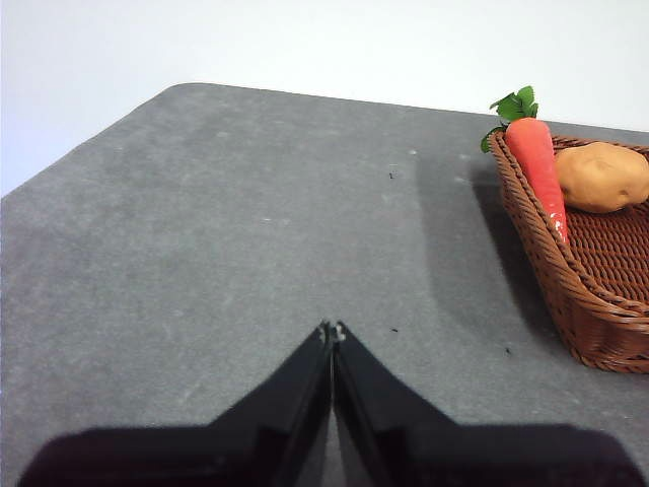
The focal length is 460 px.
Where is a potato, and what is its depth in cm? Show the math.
Position in the image: (602, 177)
Opposite edges: (602, 142), (602, 212)
Apparent size = 212 − 142 = 70 px
Physical size ≈ 6.5 cm
Distance from the camera = focal length × physical size ÷ apparent size = 460 × 6.5 ÷ 70 = 42.7 cm
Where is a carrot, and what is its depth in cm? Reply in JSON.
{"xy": [528, 139], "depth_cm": 42.5}
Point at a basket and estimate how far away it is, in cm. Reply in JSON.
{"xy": [600, 264], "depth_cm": 37.2}
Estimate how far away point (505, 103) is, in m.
0.473
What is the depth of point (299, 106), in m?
0.688
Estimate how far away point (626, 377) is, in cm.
28.8
